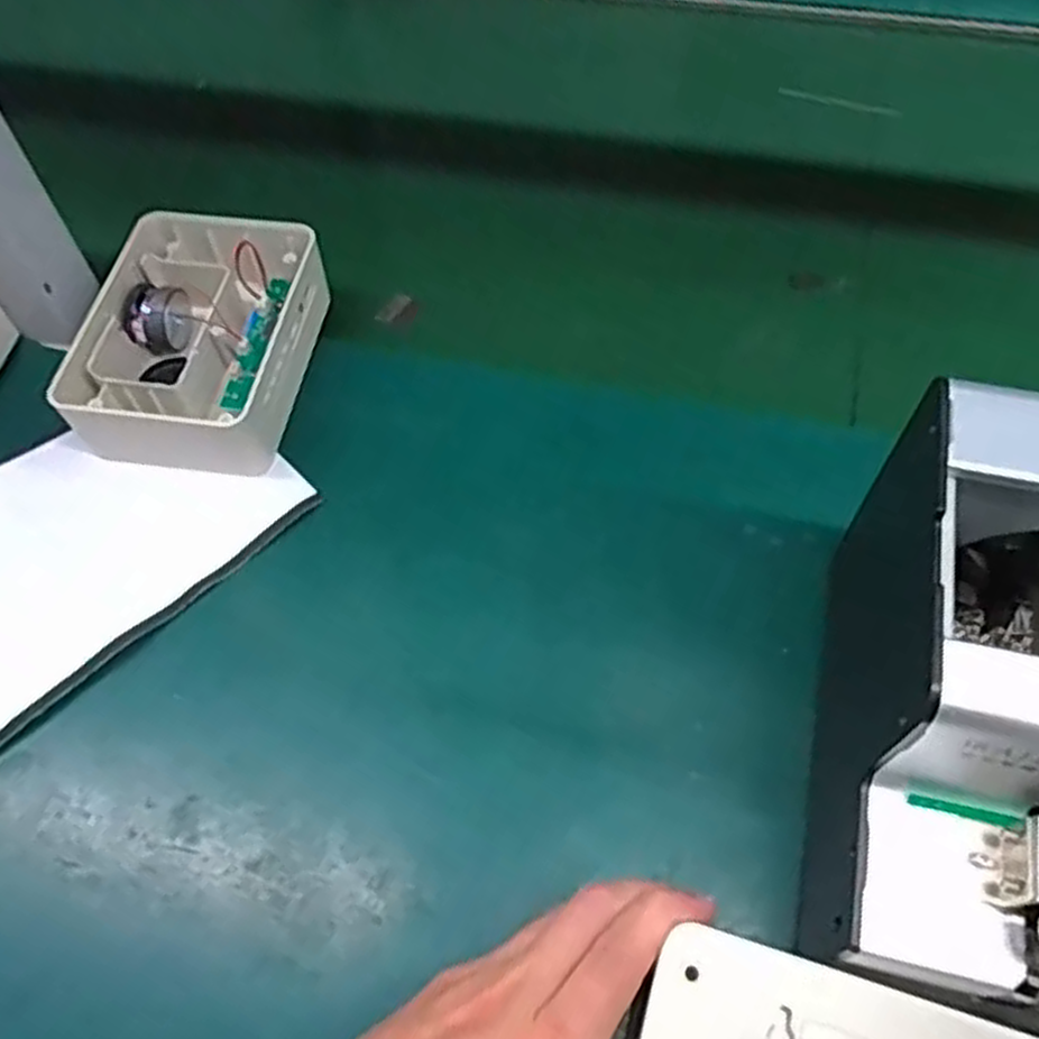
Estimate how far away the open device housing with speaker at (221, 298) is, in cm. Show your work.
Opposite edges: (70, 344), (316, 343)
Physical size ≈ 13.8 cm
Apparent size = √((316 - 70)² + (344 - 343)²) = 246 px
Focal length ≈ 880 px
Distance = focal length × physical size / apparent size = 880 × 13.8 / 246 = 49.4 cm
